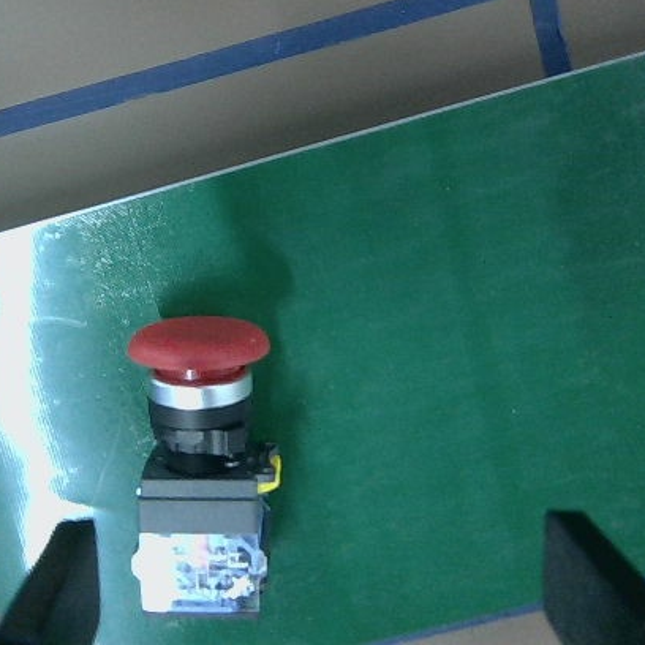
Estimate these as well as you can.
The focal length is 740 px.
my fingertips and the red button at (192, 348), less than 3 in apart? Yes.
